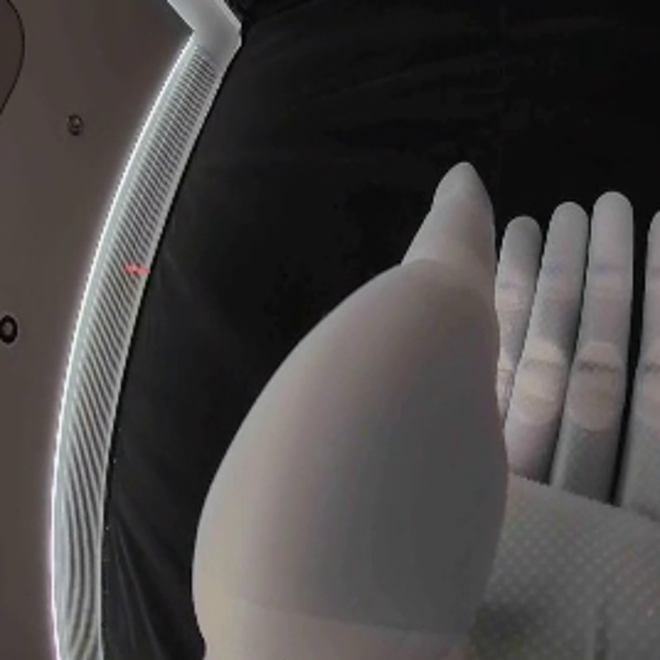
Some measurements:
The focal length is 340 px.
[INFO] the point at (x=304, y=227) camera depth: 757 mm
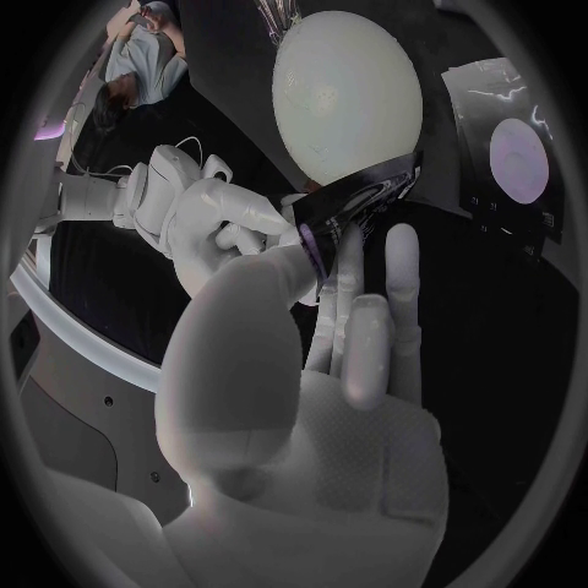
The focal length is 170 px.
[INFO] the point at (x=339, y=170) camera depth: 134 mm
